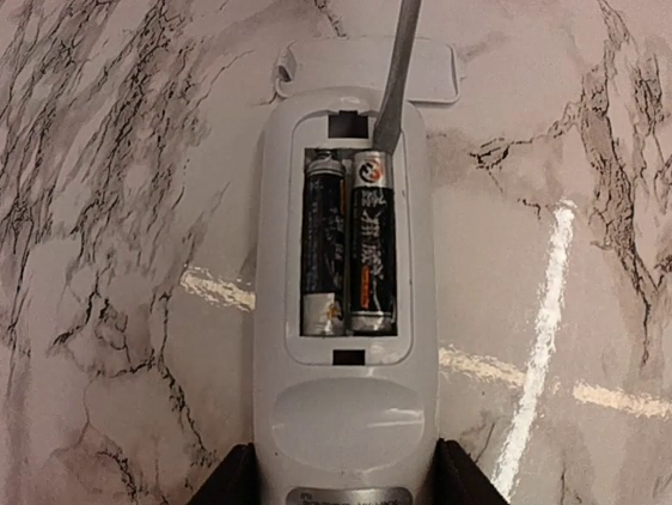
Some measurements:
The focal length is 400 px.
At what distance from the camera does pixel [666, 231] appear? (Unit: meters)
Pixel [666, 231] sits about 0.102 m away.
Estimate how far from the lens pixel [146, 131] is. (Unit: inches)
Close to 5.2 in.
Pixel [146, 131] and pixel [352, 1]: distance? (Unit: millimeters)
They're about 92 mm apart.
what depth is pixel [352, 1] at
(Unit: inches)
It's 5.4 in away.
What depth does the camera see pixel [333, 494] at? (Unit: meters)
Approximately 0.075 m.
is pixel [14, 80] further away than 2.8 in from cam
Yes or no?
Yes
